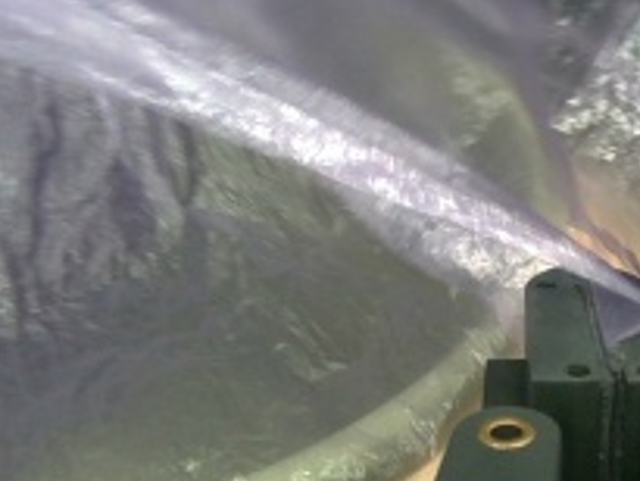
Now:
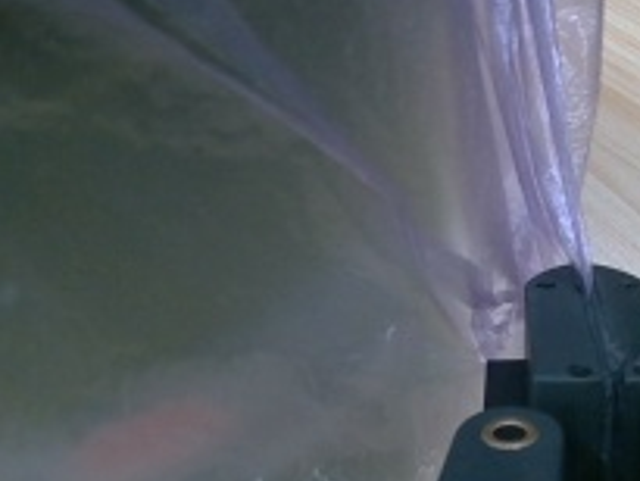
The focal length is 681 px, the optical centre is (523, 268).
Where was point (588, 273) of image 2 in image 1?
on the gripper
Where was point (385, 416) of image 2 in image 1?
out of view
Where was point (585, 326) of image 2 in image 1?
on the gripper
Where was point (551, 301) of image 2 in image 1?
on the gripper
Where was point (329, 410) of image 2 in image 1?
out of view
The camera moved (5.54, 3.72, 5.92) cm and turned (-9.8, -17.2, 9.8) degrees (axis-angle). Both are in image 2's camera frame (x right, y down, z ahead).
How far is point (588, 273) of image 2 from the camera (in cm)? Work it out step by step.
Same point in image 1: it moves with the camera, so can't triangulate
Depth by eye: about 12.4 cm
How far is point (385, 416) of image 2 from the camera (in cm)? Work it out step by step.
Same point in image 1: out of view, so can't triangulate
Depth by eye: about 21.5 cm
